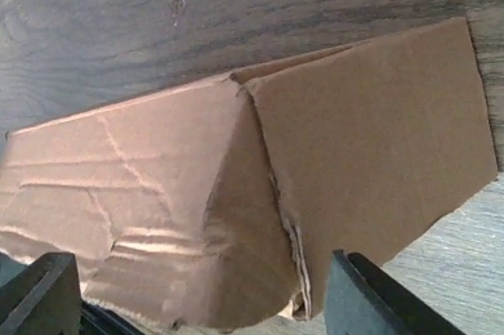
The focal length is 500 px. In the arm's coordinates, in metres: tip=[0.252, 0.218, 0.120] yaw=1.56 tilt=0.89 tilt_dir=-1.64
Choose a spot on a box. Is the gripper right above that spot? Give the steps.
Box: at (204, 199)
Spot straight below the gripper: (203, 280)
Gap right in the picture ≈ -0.007 m
Gap up in the picture ≈ 0.012 m
Picture right, in the arm's axes = (cos(yaw), sin(yaw)) = (cos(1.56), sin(1.56)) = (0.011, 1.000)
Picture up, in the arm's axes = (-sin(yaw), cos(yaw)) = (-1.000, 0.011)
Move = gap right × picture right + gap up × picture up = -0.007 × (0.011, 1.000) + 0.012 × (-1.000, 0.011) = (-0.012, -0.007) m
Target = tip + move = (0.252, 0.218) + (-0.012, -0.007) = (0.240, 0.211) m
Length of the move = √((-0.012)² + (-0.007)²) = 0.014 m
Lined up (within 0.02 m)? 0.014 < 0.02, so yes
